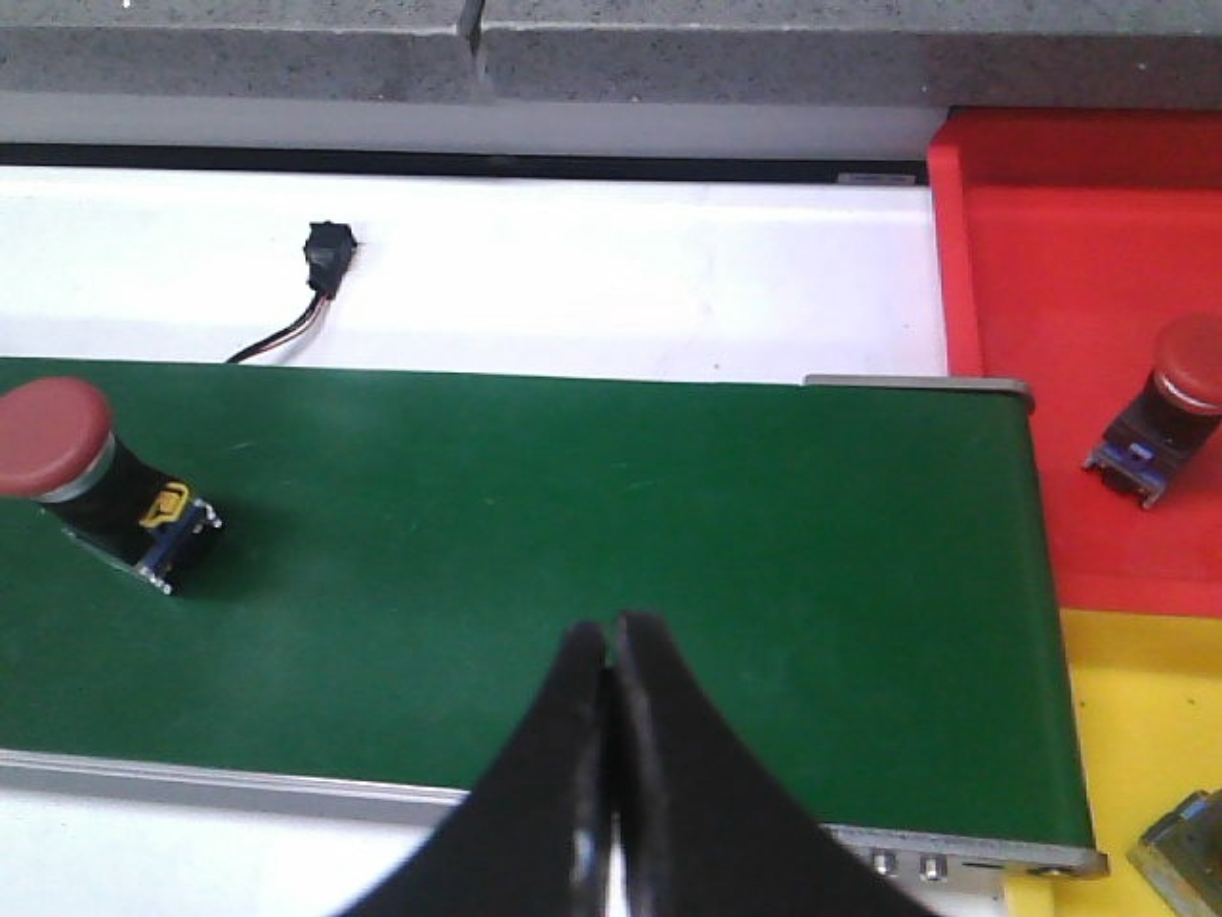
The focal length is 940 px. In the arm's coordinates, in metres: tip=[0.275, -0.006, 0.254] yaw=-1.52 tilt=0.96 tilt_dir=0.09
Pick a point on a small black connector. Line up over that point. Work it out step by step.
Small black connector: pixel (331, 251)
Spot straight below the gripper: (670, 908)
Gap right in the picture ~ -0.153 m
Gap up in the picture ~ 0.302 m
Picture right, in the arm's axes = (cos(yaw), sin(yaw)) = (cos(-1.52), sin(-1.52)) = (0.051, -0.999)
Picture up, in the arm's axes = (-sin(yaw), cos(yaw)) = (0.999, 0.051)
Move = gap right * picture right + gap up * picture up = -0.153 * (0.051, -0.999) + 0.302 * (0.999, 0.051) = (0.294, 0.168) m
New position = tip + move = (0.275, -0.006) + (0.294, 0.168) = (0.569, 0.162) m
Distance to move = sqrt(0.294**2 + 0.168**2) = 0.339 m
Lined up already (within 0.02 m)? 0.339 >= 0.02, so no
